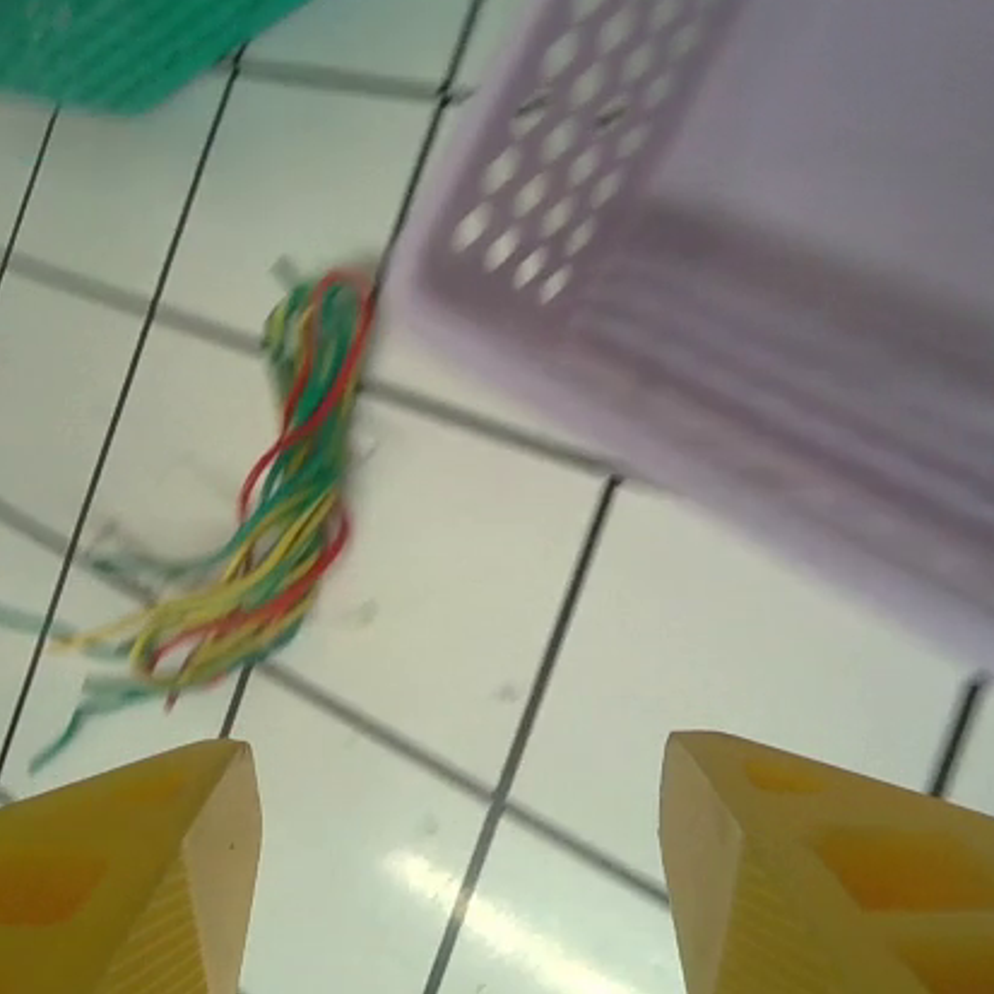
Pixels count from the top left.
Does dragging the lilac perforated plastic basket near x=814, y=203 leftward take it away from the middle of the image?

no

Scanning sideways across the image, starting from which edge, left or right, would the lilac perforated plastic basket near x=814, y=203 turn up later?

left

